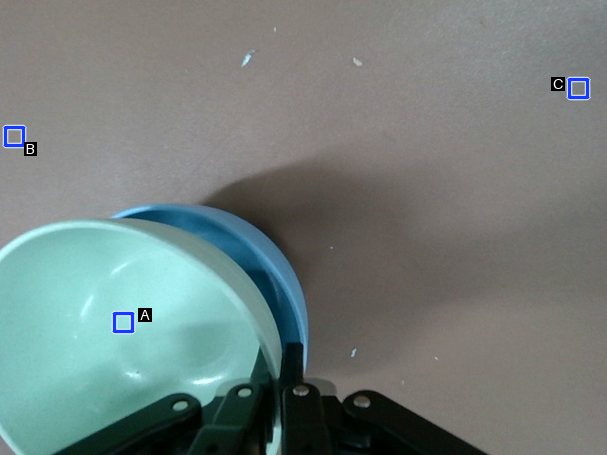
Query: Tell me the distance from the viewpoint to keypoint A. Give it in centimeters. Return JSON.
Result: {"value_cm": 17.4}
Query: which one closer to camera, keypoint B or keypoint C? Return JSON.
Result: {"value": "keypoint C"}
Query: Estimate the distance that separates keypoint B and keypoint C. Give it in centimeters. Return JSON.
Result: {"value_cm": 31.7}
